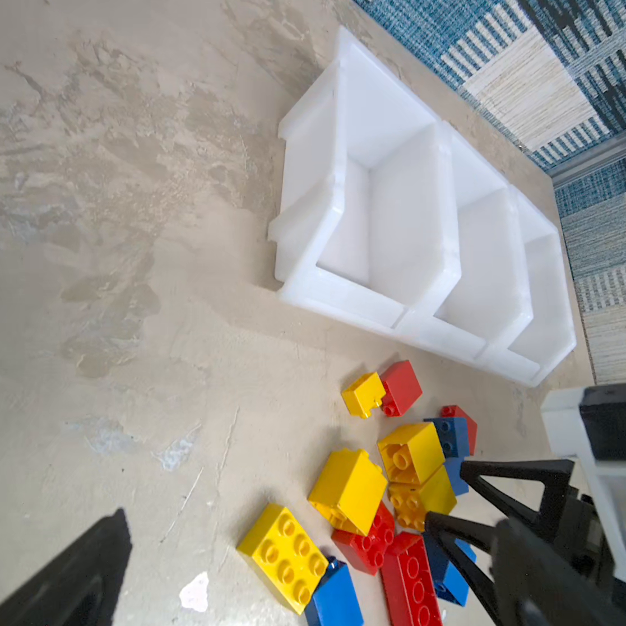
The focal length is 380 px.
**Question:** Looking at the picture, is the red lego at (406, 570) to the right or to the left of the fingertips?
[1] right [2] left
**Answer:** [1]

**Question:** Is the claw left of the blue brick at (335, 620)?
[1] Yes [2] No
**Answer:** [1]

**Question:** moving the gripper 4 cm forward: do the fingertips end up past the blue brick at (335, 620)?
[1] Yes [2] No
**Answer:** [2]

